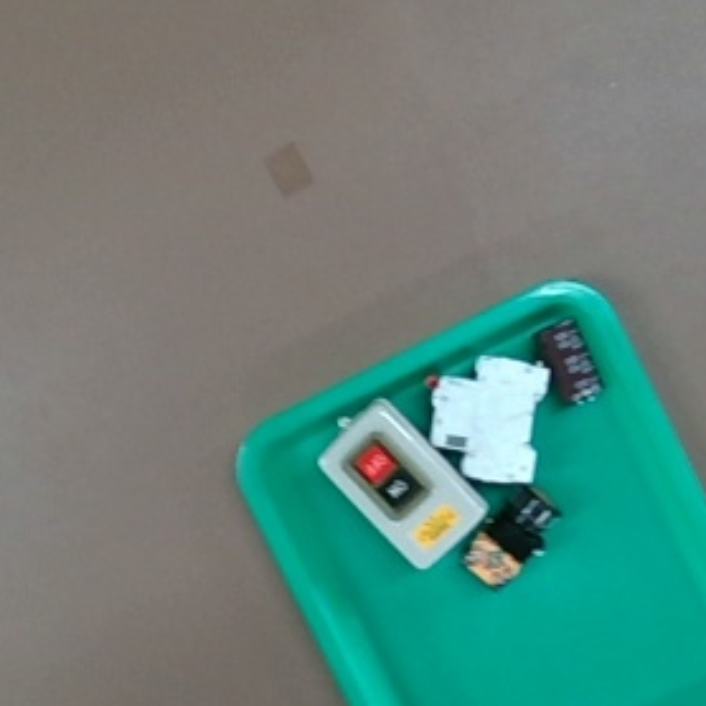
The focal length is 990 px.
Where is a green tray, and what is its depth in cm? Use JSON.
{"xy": [633, 648], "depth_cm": 65.1}
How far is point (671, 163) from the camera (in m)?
0.625
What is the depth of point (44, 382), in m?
0.672
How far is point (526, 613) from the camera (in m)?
0.655
